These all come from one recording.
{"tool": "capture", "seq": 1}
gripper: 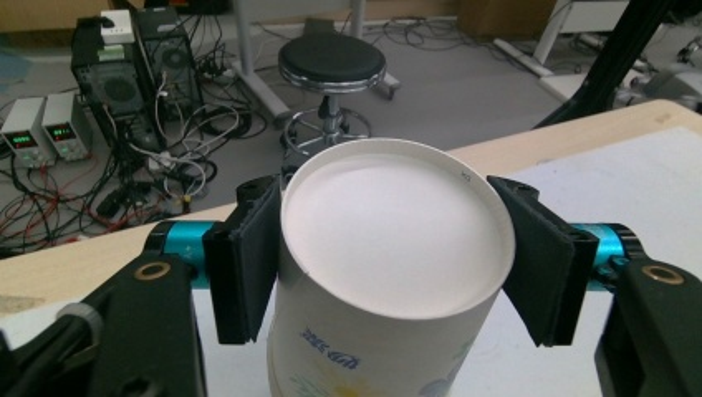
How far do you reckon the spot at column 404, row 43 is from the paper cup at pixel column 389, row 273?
2.38 meters
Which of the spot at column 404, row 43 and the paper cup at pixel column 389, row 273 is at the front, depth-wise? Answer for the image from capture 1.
The paper cup at pixel column 389, row 273
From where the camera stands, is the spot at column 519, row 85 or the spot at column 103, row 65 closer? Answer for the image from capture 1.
The spot at column 103, row 65
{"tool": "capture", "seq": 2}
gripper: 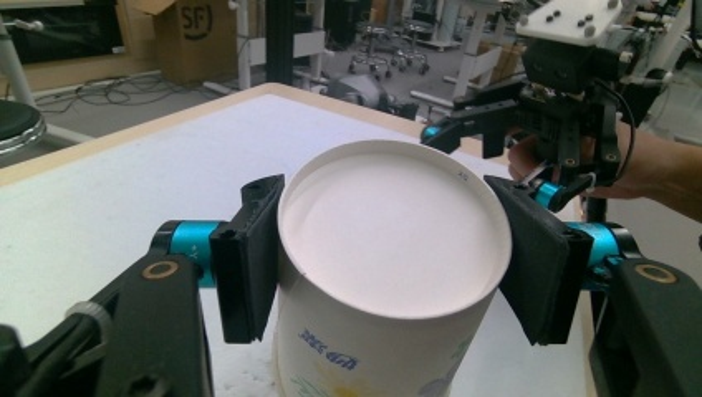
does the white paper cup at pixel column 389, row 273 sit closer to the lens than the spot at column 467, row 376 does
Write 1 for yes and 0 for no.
1
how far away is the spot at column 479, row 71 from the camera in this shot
2.65 meters
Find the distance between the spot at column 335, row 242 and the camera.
0.08 meters
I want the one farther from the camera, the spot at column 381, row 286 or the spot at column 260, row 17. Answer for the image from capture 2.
The spot at column 260, row 17
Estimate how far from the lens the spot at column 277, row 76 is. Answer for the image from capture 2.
1.40 meters
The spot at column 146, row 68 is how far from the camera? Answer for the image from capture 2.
2.56 meters
